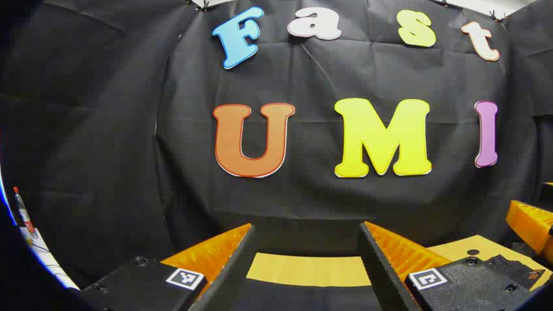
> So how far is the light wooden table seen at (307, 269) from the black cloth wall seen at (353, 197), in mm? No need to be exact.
Just about 315 millimeters.
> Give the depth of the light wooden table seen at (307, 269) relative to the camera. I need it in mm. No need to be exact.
581 millimeters, roughly.
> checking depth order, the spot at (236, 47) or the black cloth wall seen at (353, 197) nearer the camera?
The black cloth wall seen at (353, 197) is closer.
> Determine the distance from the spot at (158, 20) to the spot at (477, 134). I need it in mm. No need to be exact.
The distance is about 1524 millimeters.
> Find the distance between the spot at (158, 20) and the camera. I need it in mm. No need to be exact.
The depth is 719 millimeters.
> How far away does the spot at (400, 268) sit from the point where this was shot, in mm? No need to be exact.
Estimated at 73 millimeters.
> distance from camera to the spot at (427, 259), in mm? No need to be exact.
Estimated at 73 millimeters.
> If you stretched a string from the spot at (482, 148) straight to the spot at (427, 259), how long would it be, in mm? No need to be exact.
Somewhere around 773 millimeters.
